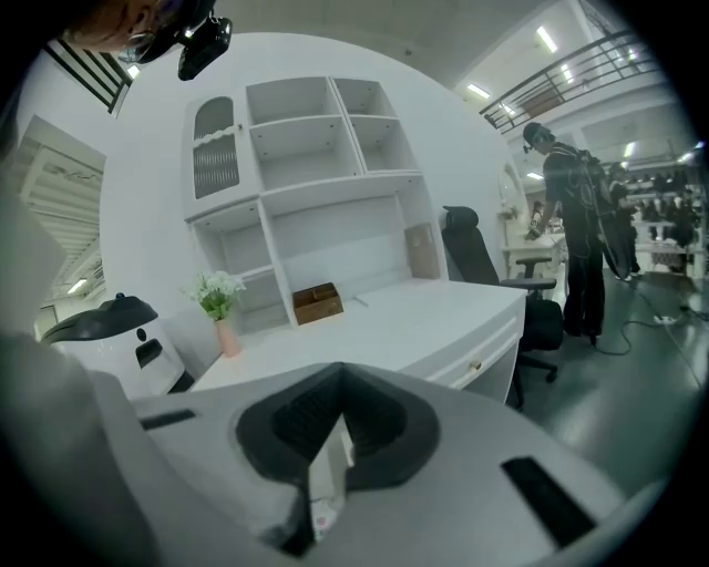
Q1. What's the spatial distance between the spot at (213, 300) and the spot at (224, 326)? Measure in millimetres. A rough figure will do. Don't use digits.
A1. ninety-seven millimetres

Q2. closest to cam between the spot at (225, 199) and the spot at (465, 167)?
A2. the spot at (225, 199)

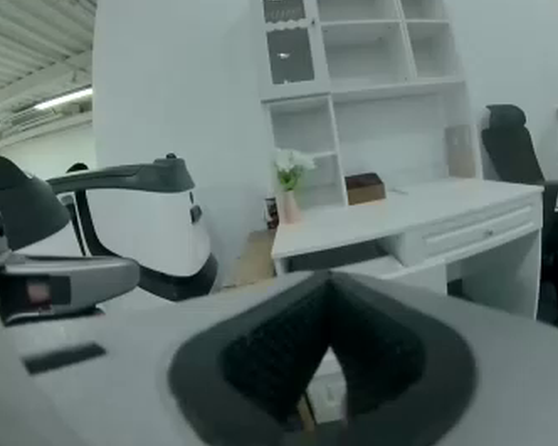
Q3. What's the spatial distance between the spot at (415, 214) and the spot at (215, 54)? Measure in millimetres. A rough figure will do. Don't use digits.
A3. one thousand two hundred five millimetres

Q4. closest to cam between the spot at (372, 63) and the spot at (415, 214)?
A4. the spot at (415, 214)

